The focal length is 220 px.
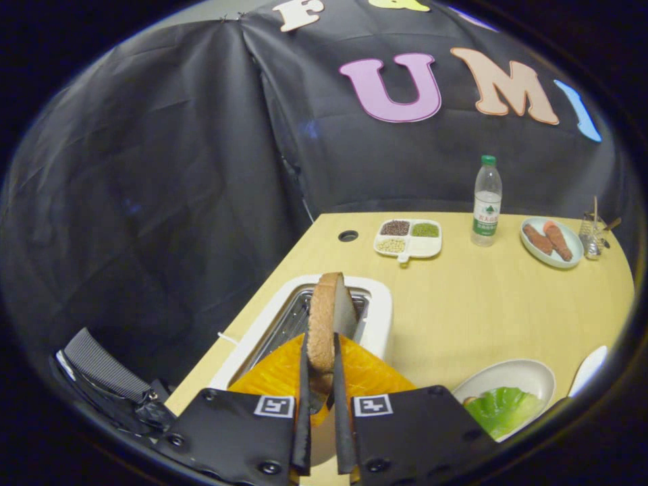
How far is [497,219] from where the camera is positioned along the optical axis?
1.245 feet

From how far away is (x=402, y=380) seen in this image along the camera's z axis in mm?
79

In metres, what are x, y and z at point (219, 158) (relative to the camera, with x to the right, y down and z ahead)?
(-0.348, -0.329, 0.633)

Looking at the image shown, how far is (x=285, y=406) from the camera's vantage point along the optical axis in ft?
0.19

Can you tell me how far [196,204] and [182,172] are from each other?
13.1 centimetres

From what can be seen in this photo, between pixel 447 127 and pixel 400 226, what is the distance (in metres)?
0.42

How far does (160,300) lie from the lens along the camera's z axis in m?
0.55

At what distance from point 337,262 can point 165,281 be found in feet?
1.78

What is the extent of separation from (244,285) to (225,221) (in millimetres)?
298

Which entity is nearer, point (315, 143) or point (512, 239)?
point (512, 239)

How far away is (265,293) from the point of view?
1.481 feet

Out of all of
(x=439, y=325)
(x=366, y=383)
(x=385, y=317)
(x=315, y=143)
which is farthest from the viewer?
(x=315, y=143)

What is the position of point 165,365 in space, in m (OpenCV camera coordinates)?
(-0.577, 0.496, 0.514)

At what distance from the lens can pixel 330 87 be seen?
0.57m

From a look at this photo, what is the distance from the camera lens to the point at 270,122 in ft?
2.23

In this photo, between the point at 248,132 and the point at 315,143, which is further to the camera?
the point at 315,143

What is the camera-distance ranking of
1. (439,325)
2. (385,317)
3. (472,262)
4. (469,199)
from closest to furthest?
(385,317) < (439,325) < (472,262) < (469,199)

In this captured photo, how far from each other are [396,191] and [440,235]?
1.034ft

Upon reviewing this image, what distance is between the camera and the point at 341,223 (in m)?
0.66

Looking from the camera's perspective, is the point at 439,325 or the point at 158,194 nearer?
the point at 439,325

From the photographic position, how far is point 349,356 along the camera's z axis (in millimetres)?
106

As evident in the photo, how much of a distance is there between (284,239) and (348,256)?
0.39 meters

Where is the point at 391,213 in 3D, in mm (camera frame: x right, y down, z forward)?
(206, -105, 654)
